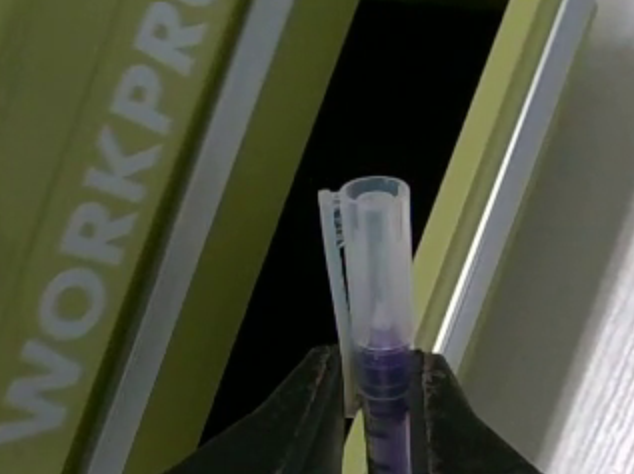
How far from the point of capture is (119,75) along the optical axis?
187 millimetres

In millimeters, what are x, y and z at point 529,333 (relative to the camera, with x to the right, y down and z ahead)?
(80, 36, 287)

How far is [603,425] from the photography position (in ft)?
0.859

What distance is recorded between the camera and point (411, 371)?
0.129m

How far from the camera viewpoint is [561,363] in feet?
0.907

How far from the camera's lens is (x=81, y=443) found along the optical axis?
0.684 ft

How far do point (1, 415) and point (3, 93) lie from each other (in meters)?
0.072

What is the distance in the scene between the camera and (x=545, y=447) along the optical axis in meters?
0.272

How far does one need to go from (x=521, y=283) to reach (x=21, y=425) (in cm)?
18.2

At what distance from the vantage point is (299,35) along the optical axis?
23.9cm

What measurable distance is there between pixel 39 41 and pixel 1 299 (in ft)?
0.183

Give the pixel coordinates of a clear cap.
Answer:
(373, 243)

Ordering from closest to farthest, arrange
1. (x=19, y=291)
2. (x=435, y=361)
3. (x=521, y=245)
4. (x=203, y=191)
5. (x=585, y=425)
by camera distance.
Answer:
1. (x=435, y=361)
2. (x=19, y=291)
3. (x=203, y=191)
4. (x=585, y=425)
5. (x=521, y=245)

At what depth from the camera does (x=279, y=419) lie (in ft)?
0.347

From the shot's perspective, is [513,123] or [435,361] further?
[513,123]

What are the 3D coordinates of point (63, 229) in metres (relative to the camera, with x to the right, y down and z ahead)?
(-0.057, -0.001, 0.186)

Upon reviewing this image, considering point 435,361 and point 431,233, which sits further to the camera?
point 431,233

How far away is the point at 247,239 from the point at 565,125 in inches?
5.38
